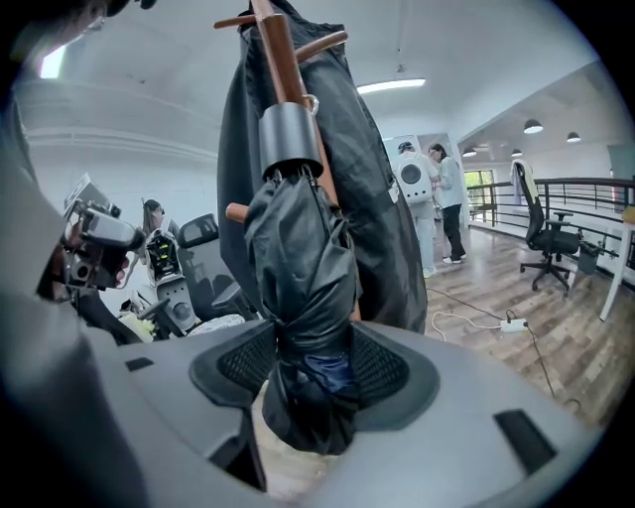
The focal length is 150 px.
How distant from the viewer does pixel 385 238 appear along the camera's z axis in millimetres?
147

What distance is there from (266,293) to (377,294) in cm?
13.0

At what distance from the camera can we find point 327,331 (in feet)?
0.271

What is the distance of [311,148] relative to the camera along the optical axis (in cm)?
8.5

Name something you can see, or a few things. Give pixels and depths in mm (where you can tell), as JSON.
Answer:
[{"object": "umbrella", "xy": [297, 278], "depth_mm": 81}, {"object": "coat rack", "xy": [278, 50]}]

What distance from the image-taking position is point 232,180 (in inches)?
8.76

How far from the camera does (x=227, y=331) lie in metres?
0.064

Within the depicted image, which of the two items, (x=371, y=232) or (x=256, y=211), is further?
(x=371, y=232)

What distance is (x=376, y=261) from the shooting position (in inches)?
6.02

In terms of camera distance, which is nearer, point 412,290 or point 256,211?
point 256,211

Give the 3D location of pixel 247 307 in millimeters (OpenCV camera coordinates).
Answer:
(-342, 277, 672)

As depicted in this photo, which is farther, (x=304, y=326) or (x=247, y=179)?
(x=247, y=179)

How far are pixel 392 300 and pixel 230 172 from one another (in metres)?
0.314

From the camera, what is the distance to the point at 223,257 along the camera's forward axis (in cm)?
26.9

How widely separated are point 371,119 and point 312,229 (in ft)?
0.634

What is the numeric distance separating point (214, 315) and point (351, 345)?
1.194 m

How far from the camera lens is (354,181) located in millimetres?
133

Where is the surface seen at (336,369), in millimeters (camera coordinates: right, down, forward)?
(13, 77, 82)
